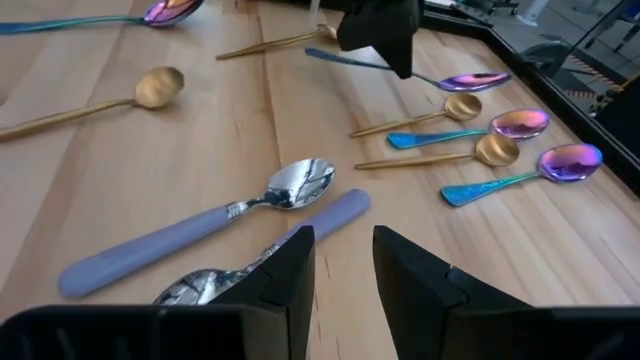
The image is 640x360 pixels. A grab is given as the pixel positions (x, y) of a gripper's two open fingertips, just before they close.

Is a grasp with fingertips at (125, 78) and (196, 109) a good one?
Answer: Yes

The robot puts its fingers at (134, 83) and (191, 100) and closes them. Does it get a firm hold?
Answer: Yes

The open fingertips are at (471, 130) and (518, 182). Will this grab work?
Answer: Yes

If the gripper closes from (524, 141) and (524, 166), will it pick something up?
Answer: No

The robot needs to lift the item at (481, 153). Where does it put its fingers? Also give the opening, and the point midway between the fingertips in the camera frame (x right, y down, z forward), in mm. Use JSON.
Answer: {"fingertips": [[467, 137], [519, 173]], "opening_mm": 59, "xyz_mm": [174, -27, 322]}

